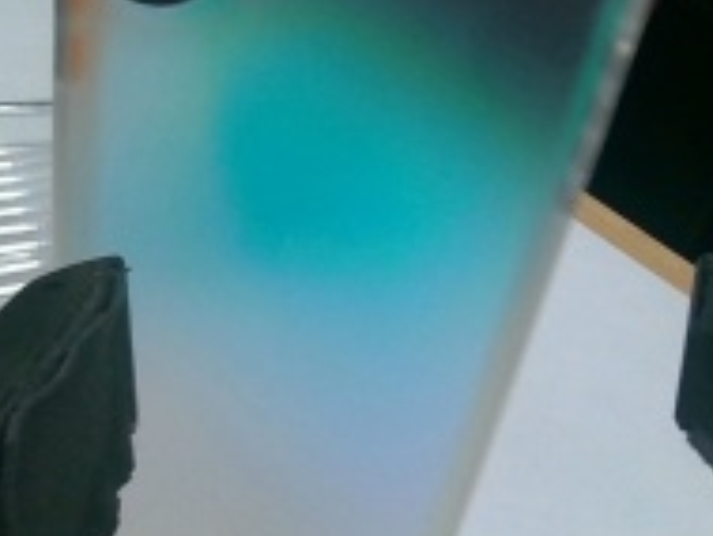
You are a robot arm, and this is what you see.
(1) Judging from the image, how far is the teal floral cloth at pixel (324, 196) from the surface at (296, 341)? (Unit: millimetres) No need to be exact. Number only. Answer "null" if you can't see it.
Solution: null
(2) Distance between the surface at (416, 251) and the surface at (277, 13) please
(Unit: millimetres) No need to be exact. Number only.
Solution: 37
